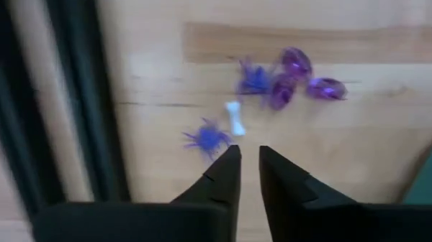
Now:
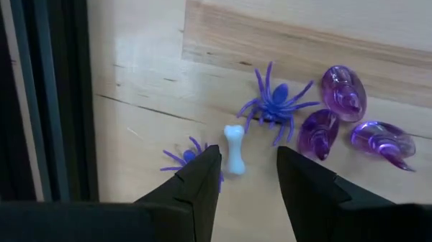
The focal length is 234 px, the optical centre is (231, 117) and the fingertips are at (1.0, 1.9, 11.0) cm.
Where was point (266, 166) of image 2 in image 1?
[258, 125]
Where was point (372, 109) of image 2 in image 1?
[317, 71]
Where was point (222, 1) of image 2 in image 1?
[206, 19]
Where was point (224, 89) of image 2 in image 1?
[219, 78]
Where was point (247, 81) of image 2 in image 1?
[235, 69]
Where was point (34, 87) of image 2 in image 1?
[79, 110]
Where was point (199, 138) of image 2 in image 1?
[207, 117]
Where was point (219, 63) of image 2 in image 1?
[212, 61]
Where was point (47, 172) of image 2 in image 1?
[94, 171]
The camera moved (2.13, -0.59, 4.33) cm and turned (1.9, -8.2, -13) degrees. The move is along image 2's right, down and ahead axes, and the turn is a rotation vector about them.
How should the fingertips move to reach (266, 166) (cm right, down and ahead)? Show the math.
Match in image 1: (258, 125)
Lens distortion: small
Without the rotation = (258, 125) rotated by (-1.9, 8.2, 13) degrees = (289, 143)
Parallax in x = 289 - 266 = 23 px
Pixels from centre = 289 - 231 = 58 px
Depth = (focal length * move right - pixels from centre * move ahead) / parallax = (234 * 2.13 - 58 * 4.33) / 23 = (498.42 - 251.14) / 23 = 247.28 / 23 = 10.8 cm
Right of the camera = (x - centre x) * depth / focal length = (266 - 231) * 10.8 / 234 = 1.6 cm
Down from the camera = (y - centre y) * depth / focal length = (166 - 117) * 10.8 / 234 = 2.3 cm
Offset = (right, down, depth) - fingertips = (1.6, 2.3, 10.8) - (1.0, 1.9, 11.0) = (0.6, 0.4, -0.2) cm
Is that point where the fingertips would close? yes
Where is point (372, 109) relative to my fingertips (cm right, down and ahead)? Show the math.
Match in image 1: (317, 71)
Lens distortion: small
Without the rotation = (317, 71) rotated by (-1.9, 8.2, 13) degrees = (365, 102)
Parallax in x = 365 - 372 = -7 px, too small to triangulate
Depth by eye: about 9.0 cm
Right of the camera = (x - centre x) * depth / focal length = (372 - 231) * 9.0 / 234 = 5.4 cm
Down from the camera = (y - centre y) * depth / focal length = (109 - 117) * 9.0 / 234 = -0.3 cm
Offset = (right, down, depth) - fingertips = (5.4, -0.3, 9.0) - (1.0, 1.9, 11.0) = (4.4, -2.2, -2.0) cm
Is that point where the fingertips would close? no
